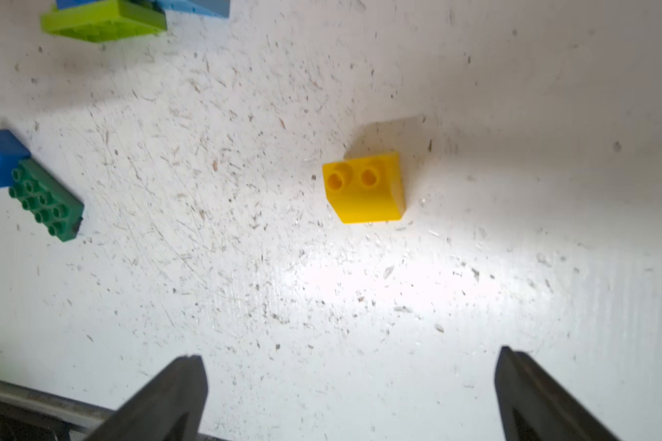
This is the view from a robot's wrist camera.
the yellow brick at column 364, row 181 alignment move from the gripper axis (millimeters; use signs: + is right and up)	(8, 24)
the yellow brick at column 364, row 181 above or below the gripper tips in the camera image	above
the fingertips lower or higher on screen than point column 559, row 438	higher
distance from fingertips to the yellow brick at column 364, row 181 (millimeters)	76
